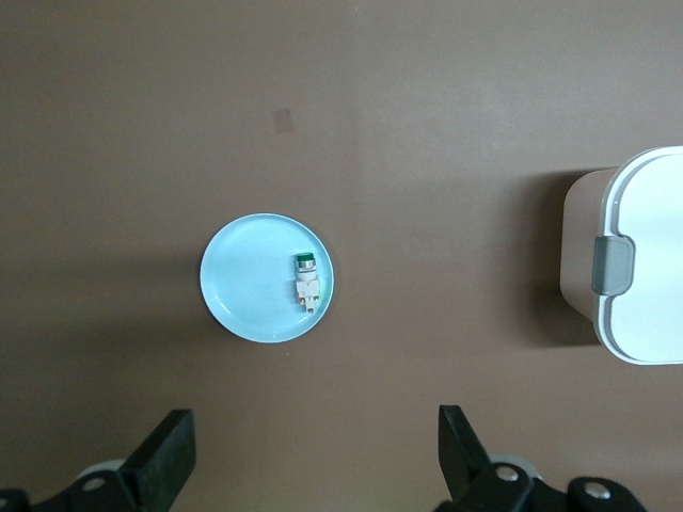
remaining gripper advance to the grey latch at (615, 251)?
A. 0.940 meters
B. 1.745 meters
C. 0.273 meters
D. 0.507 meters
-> C
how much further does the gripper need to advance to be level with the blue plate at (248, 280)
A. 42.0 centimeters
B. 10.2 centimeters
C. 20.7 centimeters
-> A
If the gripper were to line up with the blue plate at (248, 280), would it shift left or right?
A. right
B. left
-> B
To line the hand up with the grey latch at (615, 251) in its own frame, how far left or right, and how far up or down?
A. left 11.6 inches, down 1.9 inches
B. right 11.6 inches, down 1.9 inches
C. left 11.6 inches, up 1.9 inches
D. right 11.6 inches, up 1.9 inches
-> D
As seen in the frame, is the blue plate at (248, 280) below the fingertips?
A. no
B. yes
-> A
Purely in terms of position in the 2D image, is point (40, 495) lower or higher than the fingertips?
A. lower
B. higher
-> A
